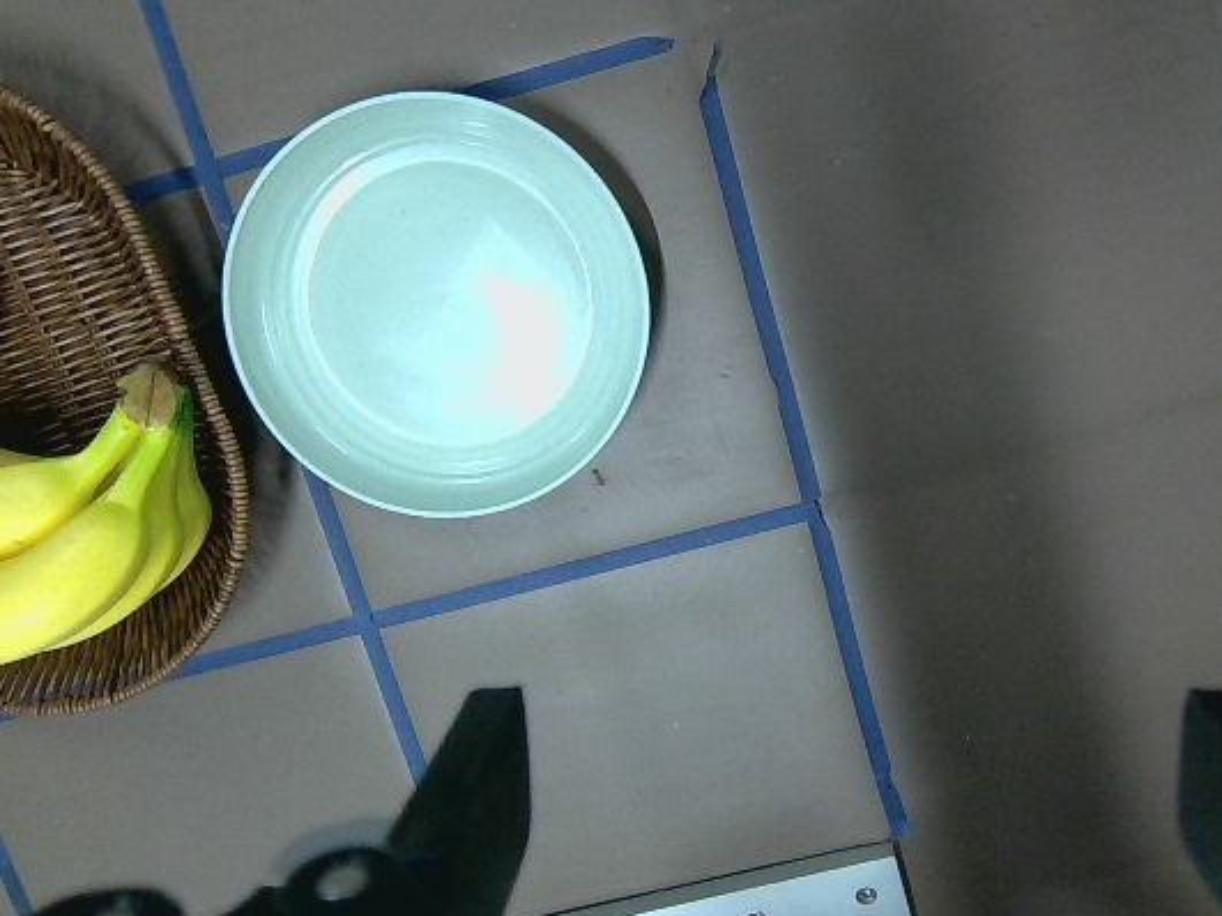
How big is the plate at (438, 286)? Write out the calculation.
Real span ≈ 19.4 cm
Opposite edges: (224, 304), (647, 304)
Span in the image = 647 - 224 = 423 px
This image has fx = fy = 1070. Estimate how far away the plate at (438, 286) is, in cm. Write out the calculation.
Distance = focal length * real span / span in the image = 1070 * 19.4 / 423 = 49.1 cm
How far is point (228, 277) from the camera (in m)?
0.485
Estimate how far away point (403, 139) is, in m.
0.489
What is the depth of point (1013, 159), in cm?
50.3
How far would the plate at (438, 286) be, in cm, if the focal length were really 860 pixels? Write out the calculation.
Distance = focal length * real span / span in the image = 860 * 19.4 / 423 = 39.4 cm
